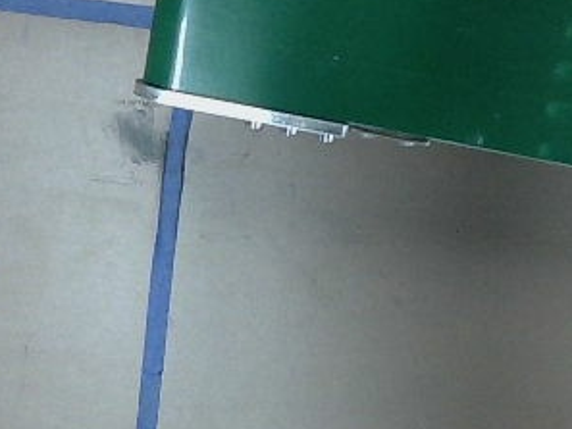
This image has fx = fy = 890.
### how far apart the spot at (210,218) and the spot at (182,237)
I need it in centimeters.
approx 1.7 centimeters

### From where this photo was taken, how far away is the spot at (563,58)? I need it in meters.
I'd estimate 0.336 meters.

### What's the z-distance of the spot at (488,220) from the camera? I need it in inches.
Its depth is about 16.9 inches.

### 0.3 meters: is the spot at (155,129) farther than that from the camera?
Yes.

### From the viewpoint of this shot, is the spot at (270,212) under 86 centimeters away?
Yes.

